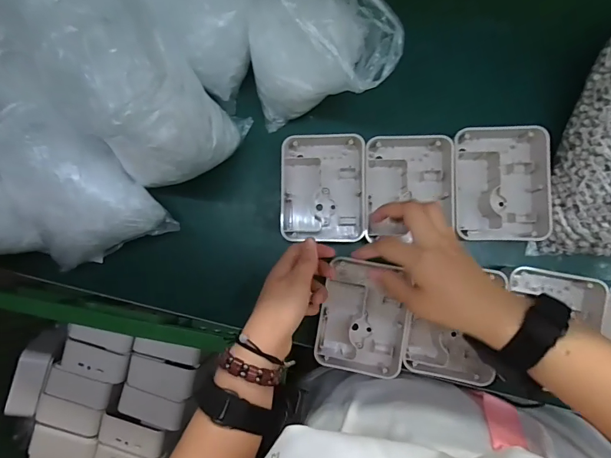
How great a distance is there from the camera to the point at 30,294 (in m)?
0.538

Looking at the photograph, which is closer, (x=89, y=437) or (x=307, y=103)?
(x=307, y=103)

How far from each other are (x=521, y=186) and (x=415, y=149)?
12.8 cm

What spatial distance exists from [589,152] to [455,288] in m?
0.245

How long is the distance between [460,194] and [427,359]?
203 mm

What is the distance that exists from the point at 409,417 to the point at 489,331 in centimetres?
11.8

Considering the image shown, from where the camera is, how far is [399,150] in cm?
49.5

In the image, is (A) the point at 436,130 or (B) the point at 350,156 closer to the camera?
(B) the point at 350,156

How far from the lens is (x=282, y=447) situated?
0.827 ft

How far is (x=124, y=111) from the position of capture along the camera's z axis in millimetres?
298

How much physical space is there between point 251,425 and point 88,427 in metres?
0.360

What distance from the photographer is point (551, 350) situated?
0.293m

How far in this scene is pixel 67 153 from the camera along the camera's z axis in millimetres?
406

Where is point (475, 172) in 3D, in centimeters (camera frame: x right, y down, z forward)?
(20.5, -6.9, 48.7)

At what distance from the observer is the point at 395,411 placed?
0.377 metres

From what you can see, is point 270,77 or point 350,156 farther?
point 350,156

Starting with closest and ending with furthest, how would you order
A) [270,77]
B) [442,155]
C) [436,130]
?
[270,77] < [442,155] < [436,130]

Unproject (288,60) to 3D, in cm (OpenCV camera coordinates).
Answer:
(-1.8, -17.6, 40.2)

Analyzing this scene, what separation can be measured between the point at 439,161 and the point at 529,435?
0.975 ft

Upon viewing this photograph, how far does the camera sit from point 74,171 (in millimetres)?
406

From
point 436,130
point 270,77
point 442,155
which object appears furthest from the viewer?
point 436,130

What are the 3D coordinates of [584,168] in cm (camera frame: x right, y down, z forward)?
(29.4, -6.4, 43.4)

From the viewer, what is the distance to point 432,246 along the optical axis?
1.105 ft
